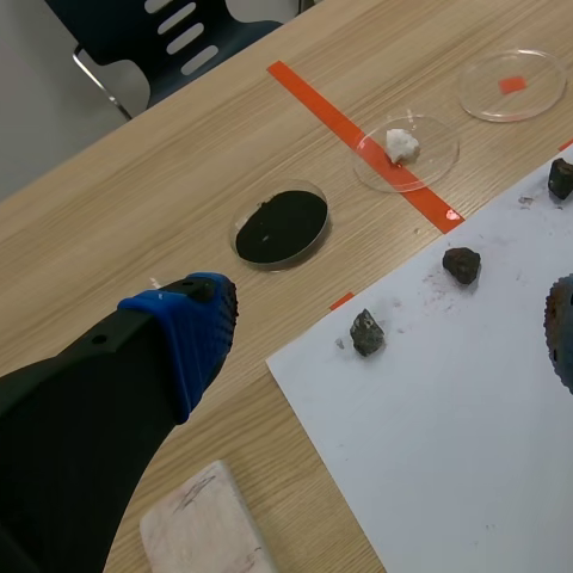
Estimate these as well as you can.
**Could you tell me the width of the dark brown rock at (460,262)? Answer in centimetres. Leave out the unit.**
2.6

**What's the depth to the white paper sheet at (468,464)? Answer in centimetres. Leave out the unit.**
26.8

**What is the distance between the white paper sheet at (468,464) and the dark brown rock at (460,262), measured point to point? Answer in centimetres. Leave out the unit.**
13.0

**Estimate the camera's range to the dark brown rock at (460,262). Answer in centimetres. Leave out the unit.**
31.8

